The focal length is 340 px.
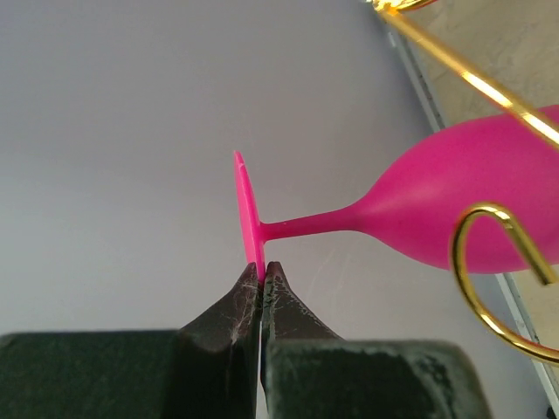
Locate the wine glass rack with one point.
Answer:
(528, 253)

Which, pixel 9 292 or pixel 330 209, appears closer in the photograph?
pixel 9 292

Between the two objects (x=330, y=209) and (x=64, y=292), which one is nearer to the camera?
(x=64, y=292)

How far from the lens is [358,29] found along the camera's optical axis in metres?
0.52

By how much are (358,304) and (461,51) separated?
31.9 cm

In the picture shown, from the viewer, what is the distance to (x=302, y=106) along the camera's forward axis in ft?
1.40

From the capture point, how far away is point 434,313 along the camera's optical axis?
0.39 m

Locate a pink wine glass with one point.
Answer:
(454, 206)

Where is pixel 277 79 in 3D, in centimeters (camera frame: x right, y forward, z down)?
(-0.8, 42.6, -16.7)

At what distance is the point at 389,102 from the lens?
0.49 metres

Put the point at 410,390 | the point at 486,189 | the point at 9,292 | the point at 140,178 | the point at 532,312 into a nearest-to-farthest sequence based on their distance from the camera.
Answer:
the point at 410,390, the point at 486,189, the point at 9,292, the point at 140,178, the point at 532,312

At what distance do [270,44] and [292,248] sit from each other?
0.896ft

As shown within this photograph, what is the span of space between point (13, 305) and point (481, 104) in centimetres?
49.1

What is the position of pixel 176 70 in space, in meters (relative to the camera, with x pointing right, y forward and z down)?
(-0.119, 0.375, -0.158)

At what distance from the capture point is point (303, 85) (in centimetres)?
44.0

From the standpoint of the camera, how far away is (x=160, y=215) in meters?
0.32

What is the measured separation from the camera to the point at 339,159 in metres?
0.42

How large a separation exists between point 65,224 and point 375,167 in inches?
13.58

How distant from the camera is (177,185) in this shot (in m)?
0.33
